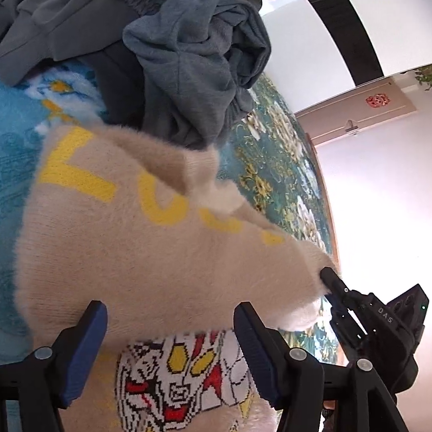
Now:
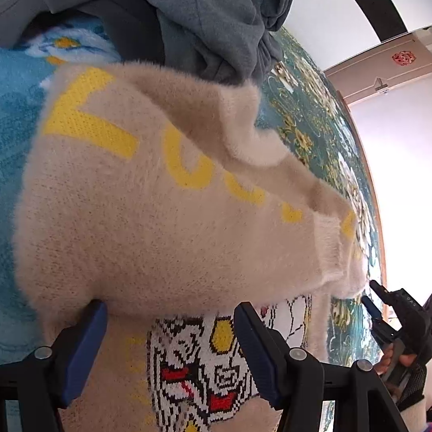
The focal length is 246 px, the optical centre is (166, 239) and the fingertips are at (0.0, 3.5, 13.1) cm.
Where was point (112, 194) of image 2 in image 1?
[95, 231]
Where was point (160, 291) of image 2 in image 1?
[136, 311]
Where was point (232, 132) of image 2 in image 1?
[193, 188]
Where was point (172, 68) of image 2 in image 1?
[147, 133]
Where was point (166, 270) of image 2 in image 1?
[141, 293]
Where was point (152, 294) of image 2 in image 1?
[129, 313]
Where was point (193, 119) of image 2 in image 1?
[161, 175]
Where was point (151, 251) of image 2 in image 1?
[127, 277]
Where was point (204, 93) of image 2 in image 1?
[171, 157]
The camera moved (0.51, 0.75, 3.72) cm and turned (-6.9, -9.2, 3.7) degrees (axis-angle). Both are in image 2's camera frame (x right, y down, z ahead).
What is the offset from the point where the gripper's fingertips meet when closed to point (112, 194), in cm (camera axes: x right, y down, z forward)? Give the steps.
Match in image 1: (95, 231)
Lens distortion: small
With the camera's turn undone = (95, 231) rotated by (6.9, 9.2, -3.7) degrees = (134, 205)
Disparity in x = 134 - 112 = 22 px
Pixels from centre = 134 - 166 = -32 px
Depth = (focal length * move right - pixels from centre * move ahead) / disparity = (246 * 0.51 - (-32) * 3.72) / 22 = (125.46 - (-119.04)) / 22 = 244.5 / 22 = 11.1 cm
Right of the camera = (x - centre x) * depth / focal length = (112 - 166) * 11.1 / 246 = -2.4 cm
Down from the camera = (y - centre y) * depth / focal length = (194 - 239) * 11.1 / 246 = -2.0 cm
From the fingertips = (right, down, depth) - fingertips = (-2.4, -2.0, 11.1) - (0.0, 3.5, 13.1) = (-2.4, -5.5, -2.0) cm
Between the fingers? no
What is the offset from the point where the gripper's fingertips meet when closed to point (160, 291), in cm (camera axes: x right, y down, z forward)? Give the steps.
Match in image 1: (136, 311)
Lens distortion: too large to triangulate
Depth: about 12.3 cm
Right of the camera = (x - centre x) * depth / focal length = (160 - 166) * 12.3 / 246 = -0.3 cm
Down from the camera = (y - centre y) * depth / focal length = (291 - 239) * 12.3 / 246 = 2.6 cm
From the fingertips = (right, down, depth) - fingertips = (-0.3, 2.6, 12.3) - (0.0, 3.5, 13.1) = (-0.3, -0.9, -0.8) cm
Between the fingers? yes
